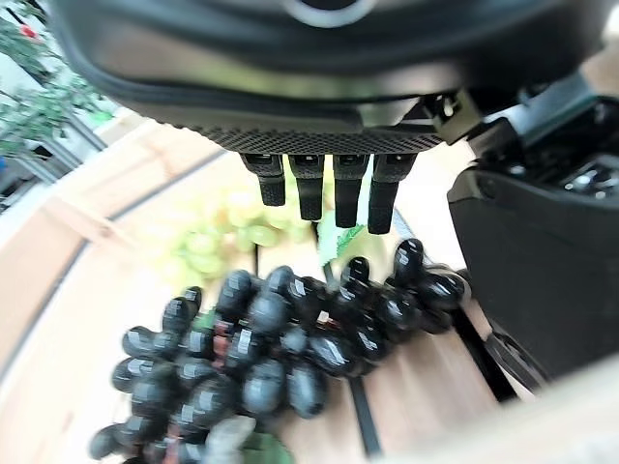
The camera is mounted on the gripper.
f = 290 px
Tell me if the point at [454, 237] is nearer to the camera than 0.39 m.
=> Yes
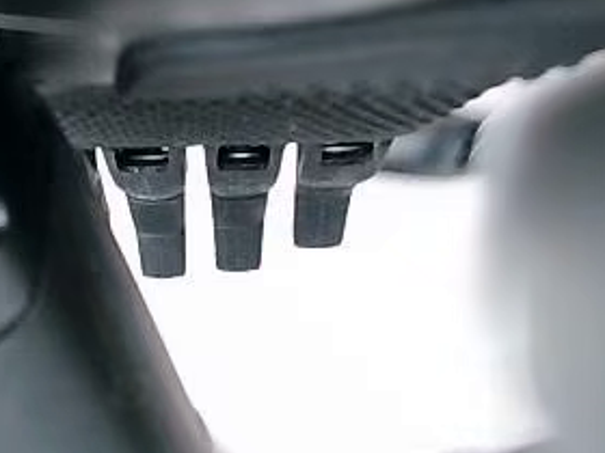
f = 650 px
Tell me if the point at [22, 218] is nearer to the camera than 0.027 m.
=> No
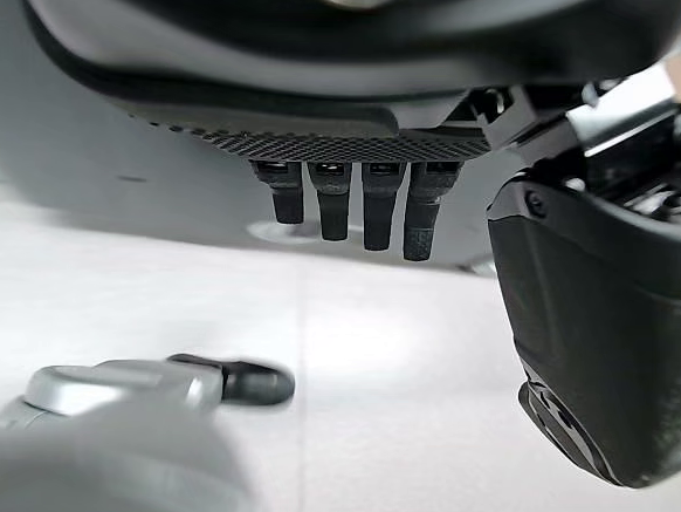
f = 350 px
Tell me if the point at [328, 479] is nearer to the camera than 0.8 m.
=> Yes
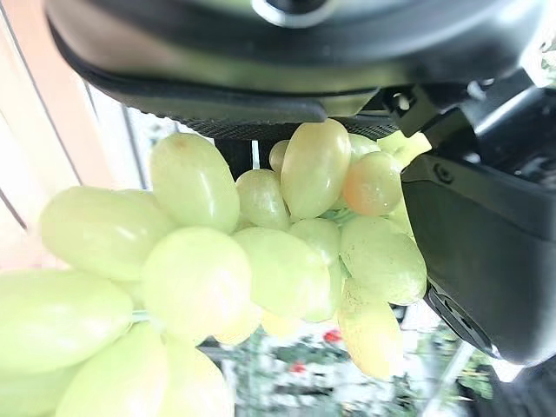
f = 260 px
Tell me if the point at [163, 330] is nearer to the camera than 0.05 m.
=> No
